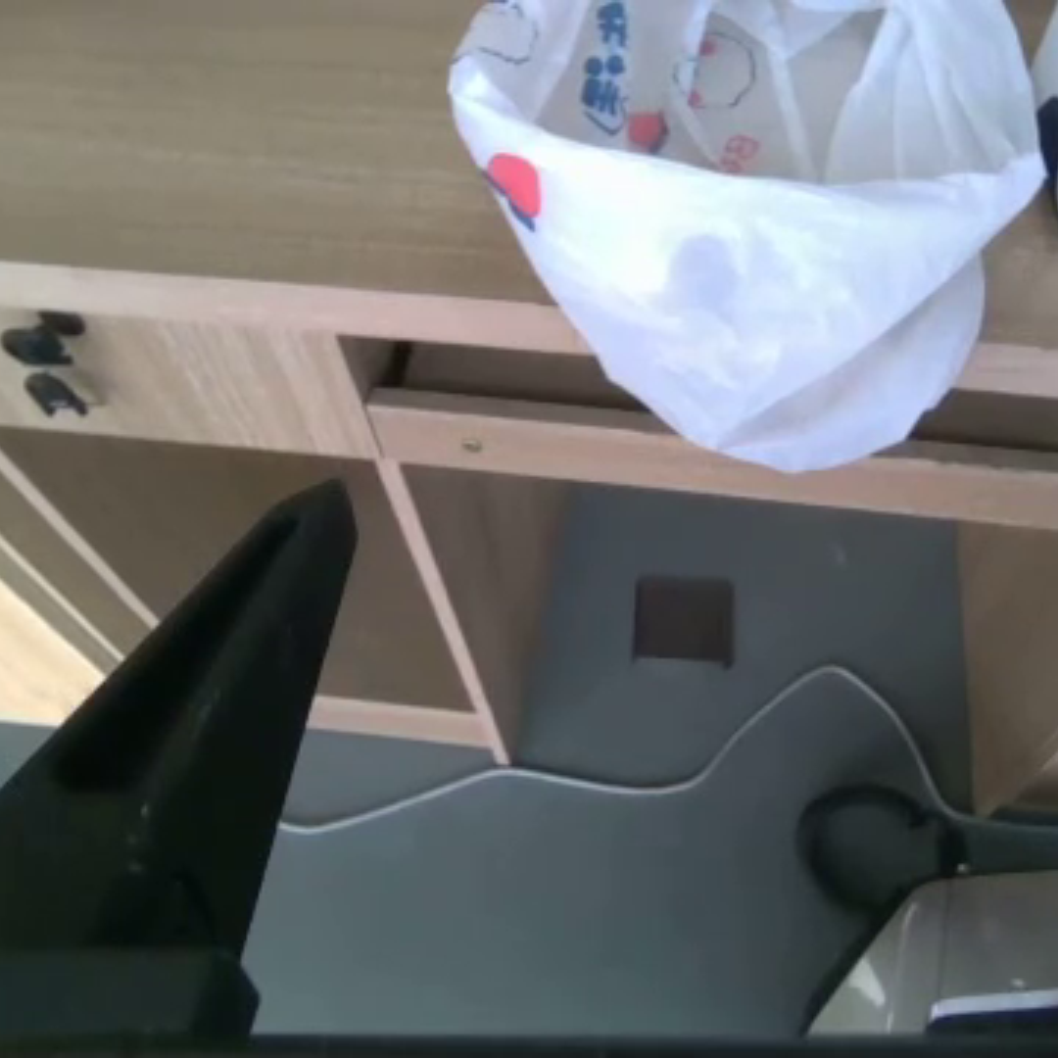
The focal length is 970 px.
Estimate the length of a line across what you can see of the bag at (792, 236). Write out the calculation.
Real size ≈ 19.5 cm
Edge pixels: (515, 236), (994, 236)
Size in pixels = 994 − 515 = 479 px
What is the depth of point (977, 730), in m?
1.010
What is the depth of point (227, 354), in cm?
49.5
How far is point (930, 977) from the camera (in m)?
0.727
